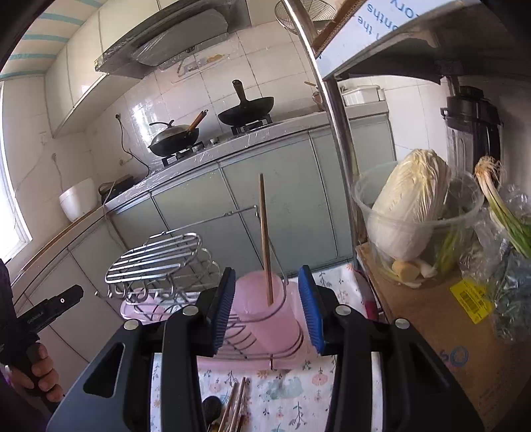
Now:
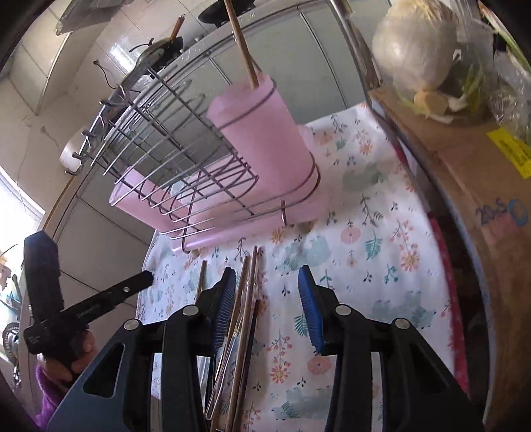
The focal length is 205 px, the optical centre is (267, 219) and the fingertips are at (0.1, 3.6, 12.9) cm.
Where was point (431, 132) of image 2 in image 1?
[400, 297]
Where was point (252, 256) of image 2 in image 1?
[240, 384]
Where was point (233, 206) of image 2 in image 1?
[233, 352]
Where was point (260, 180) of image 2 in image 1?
[257, 340]
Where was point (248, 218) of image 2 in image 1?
[241, 359]
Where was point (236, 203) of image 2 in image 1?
[236, 351]
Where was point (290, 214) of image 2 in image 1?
[276, 363]
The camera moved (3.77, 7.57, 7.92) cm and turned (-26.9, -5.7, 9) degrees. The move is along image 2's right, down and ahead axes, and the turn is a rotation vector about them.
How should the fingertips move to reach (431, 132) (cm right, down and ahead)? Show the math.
Same point in image 1: (400, 297)
Lens distortion: too large to triangulate
Depth ≈ 18.0 cm
Right of the camera ≈ 21.0 cm
Down from the camera ≈ -11.2 cm
Offset = (right, down, depth) - fingertips = (21.0, -11.2, 18.0) - (0.1, 3.6, 12.9) = (20.9, -14.8, 5.1) cm
Is that point where the fingertips would close? no
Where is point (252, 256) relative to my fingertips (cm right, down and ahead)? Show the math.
Same point in image 1: (240, 384)
Lens distortion: large, but it mostly cancels out here
Corrected for the turn = (240, 384) rotated by (26.9, 5.7, -9) degrees = (278, 263)
Disparity in x = 278 - 252 = 26 px
Pixels from centre = 278 - 267 = 11 px
Depth = (focal length × move right - pixels from centre × move ahead) / disparity = (205 × 3.77 - 11 × 7.92) / 26 = (772.85 - 87.12) / 26 = 685.73 / 26 = 26.4 cm
Right of the camera = (x - centre x) × depth / focal length = (252 - 267) × 26.4 / 205 = -1.9 cm
Down from the camera = (y - centre y) × depth / focal length = (256 - 219) × 26.4 / 205 = 4.8 cm
Offset = (right, down, depth) - fingertips = (-1.9, 4.8, 26.4) - (0.1, 3.6, 12.9) = (-2.0, 1.2, 13.5) cm
Is that point where the fingertips would close? no
